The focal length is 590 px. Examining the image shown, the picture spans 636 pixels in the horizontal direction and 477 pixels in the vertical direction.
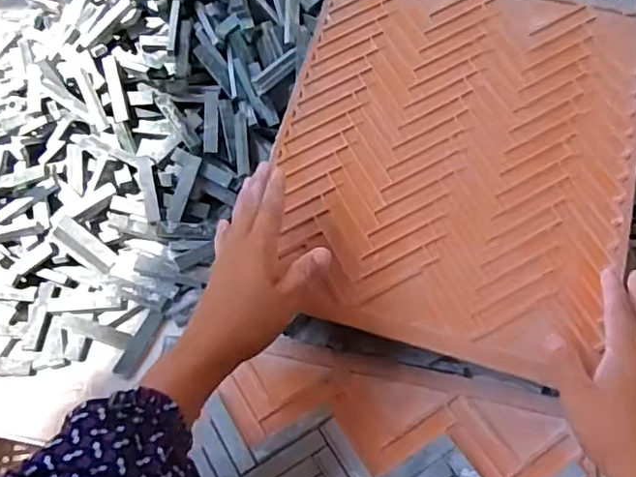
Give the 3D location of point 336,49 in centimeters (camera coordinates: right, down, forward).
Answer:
(1.7, -18.0, 55.4)

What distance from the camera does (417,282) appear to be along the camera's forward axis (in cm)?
49.4

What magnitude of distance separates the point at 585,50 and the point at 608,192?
135 mm

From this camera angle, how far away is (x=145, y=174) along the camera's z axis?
1.821 feet

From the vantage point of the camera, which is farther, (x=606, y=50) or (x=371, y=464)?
(x=606, y=50)

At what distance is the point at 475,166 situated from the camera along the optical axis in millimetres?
516

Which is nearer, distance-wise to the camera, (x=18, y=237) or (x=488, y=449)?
(x=488, y=449)

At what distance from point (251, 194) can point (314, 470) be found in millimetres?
211

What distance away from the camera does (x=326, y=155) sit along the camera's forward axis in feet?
1.74

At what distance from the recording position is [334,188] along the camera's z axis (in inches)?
20.47

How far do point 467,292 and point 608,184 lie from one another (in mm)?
151

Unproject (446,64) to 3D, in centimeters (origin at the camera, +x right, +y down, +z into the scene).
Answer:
(11.9, -16.2, 54.6)

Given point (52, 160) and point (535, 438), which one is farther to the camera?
point (52, 160)

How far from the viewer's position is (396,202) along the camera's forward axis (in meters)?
0.52

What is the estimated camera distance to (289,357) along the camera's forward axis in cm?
50.7

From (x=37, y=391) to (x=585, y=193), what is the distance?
0.48m

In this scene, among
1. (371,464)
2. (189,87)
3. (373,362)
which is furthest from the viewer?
(189,87)

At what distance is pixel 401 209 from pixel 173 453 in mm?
274

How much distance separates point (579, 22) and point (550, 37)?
31 millimetres

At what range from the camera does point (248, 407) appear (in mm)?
484

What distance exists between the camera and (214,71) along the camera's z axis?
1.893 ft

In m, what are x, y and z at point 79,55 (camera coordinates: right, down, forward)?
(-0.235, -0.181, 0.563)

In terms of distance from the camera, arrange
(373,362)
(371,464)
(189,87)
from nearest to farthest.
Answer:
(371,464), (373,362), (189,87)
